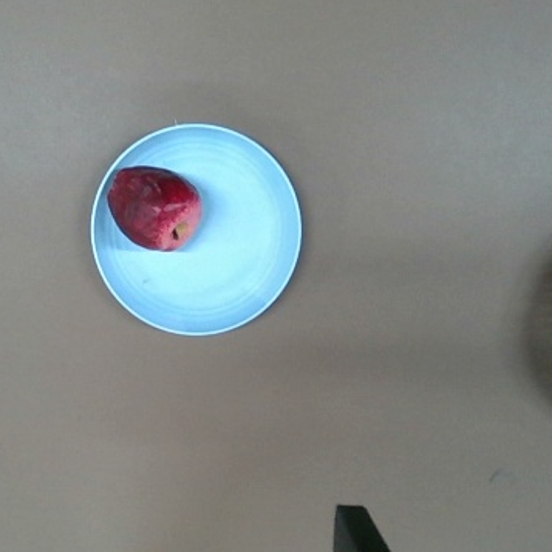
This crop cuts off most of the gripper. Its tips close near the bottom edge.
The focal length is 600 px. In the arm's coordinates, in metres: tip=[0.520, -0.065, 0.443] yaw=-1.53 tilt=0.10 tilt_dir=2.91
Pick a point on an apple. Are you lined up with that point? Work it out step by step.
Apple: at (153, 207)
Going straight down, the gripper lands at: (196, 295)
Error right in the picture ~ -0.033 m
Error up in the picture ~ 0.086 m
Picture right, in the arm's axes = (cos(yaw), sin(yaw)) = (cos(-1.53), sin(-1.53)) = (0.041, -0.999)
Picture up, in the arm's axes = (-sin(yaw), cos(yaw)) = (0.999, 0.041)
Move = error right * picture right + error up * picture up = -0.033 * (0.041, -0.999) + 0.086 * (0.999, 0.041) = (0.085, 0.036) m
New position = tip + move = (0.520, -0.065) + (0.085, 0.036) = (0.605, -0.029) m
Length of the move = sqrt(0.085**2 + 0.036**2) = 0.092 m
Lined up (within 0.02 m)? 0.092 >= 0.02, so no
